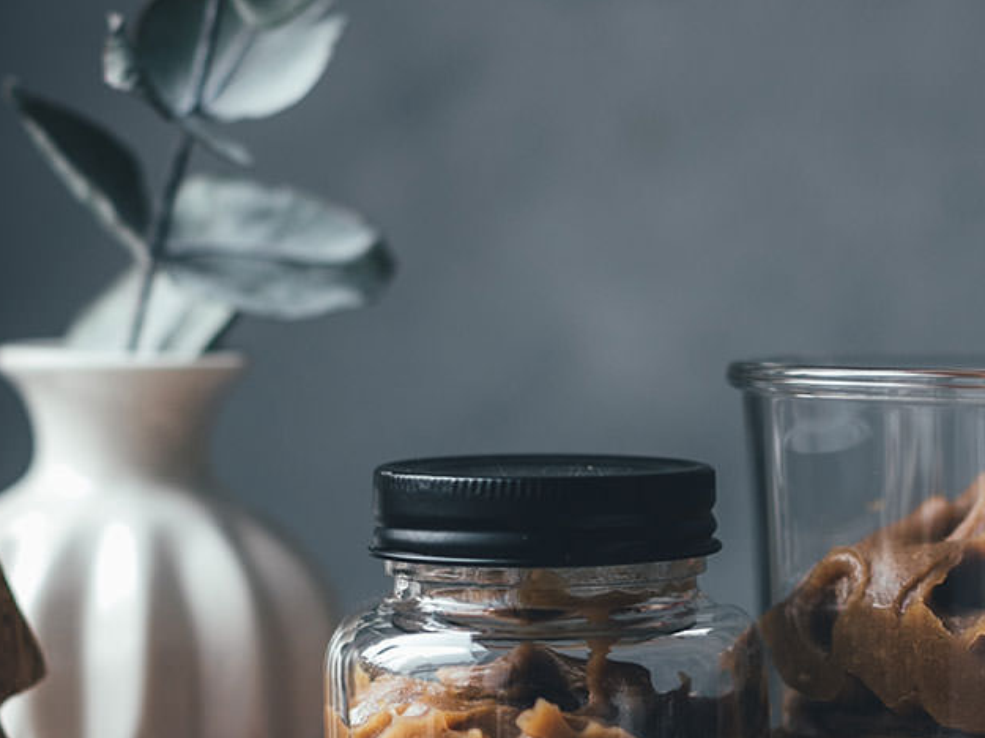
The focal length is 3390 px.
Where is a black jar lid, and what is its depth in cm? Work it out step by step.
Location: (544, 510)
Edge pixels: (377, 510), (711, 510)
Apparent span = 711 − 377 = 334 px
Real span ≈ 5.5 cm
Depth = focal length × real span ÷ apparent span = 3390 × 5.5 ÷ 334 = 55.8 cm
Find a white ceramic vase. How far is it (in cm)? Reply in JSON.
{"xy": [159, 652], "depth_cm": 66.1}
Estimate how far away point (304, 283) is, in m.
0.697
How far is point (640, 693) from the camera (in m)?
0.561
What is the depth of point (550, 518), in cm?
55.4
